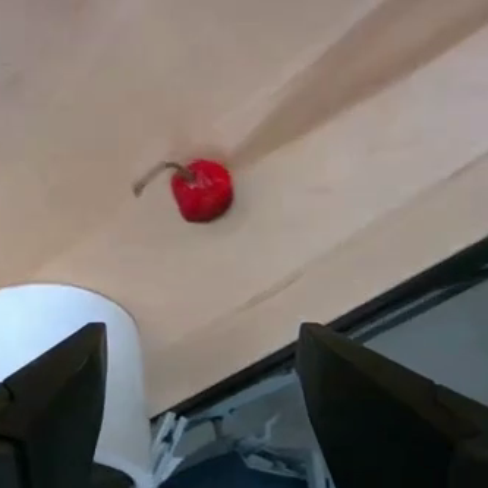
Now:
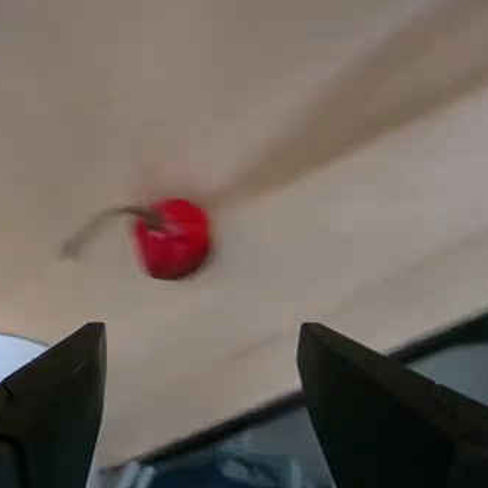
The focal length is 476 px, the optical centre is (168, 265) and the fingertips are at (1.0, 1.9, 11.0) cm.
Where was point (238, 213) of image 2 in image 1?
[253, 166]
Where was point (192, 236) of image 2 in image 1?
[218, 188]
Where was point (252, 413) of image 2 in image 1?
[270, 361]
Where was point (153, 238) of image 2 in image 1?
[187, 189]
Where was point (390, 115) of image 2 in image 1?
[372, 77]
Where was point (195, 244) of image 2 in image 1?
[220, 194]
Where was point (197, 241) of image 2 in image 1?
[222, 192]
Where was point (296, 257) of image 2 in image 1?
[302, 204]
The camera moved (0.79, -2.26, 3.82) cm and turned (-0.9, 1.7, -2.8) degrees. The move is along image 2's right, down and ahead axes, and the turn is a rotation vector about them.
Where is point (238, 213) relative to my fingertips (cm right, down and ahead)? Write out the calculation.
In image 1: (253, 166)
Lens distortion: small
Without the rotation = (253, 166) rotated by (0.9, -1.7, 2.8) degrees = (244, 163)
Parallax in y = 163 - 213 = -50 px
Pixels from centre = 163 - 265 = -102 px
Depth = (focal length * move down - pixels from centre * move ahead) / parallax = (476 * (-2.26) - (-102) * 3.82) / (-50) = (-1075.76 - (-389.64)) / (-50) = -686.12 / (-50) = 13.7 cm
Right of the camera = (x - centre x) * depth / focal length = (238 - 168) * 13.7 / 476 = 2.0 cm
Down from the camera = (y - centre y) * depth / focal length = (213 - 265) * 13.7 / 476 = -1.5 cm
Offset = (right, down, depth) - fingertips = (2.0, -1.5, 13.7) - (1.0, 1.9, 11.0) = (1.0, -3.4, 2.7) cm
Between the fingers? no
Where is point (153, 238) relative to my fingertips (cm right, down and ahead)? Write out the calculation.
In image 1: (187, 189)
Lens distortion: small
Without the rotation = (187, 189) rotated by (0.9, -1.7, 2.8) degrees = (177, 182)
Parallax in y = 182 - 238 = -56 px
Pixels from centre = 182 - 265 = -83 px
Depth = (focal length * move down - pixels from centre * move ahead) / parallax = (476 * (-2.26) - (-83) * 3.82) / (-56) = (-1075.76 - (-317.06)) / (-56) = -758.7 / (-56) = 13.5 cm
Right of the camera = (x - centre x) * depth / focal length = (153 - 168) * 13.5 / 476 = -0.4 cm
Down from the camera = (y - centre y) * depth / focal length = (238 - 265) * 13.5 / 476 = -0.8 cm
Offset = (right, down, depth) - fingertips = (-0.4, -0.8, 13.5) - (1.0, 1.9, 11.0) = (-1.4, -2.7, 2.5) cm
Between the fingers? no
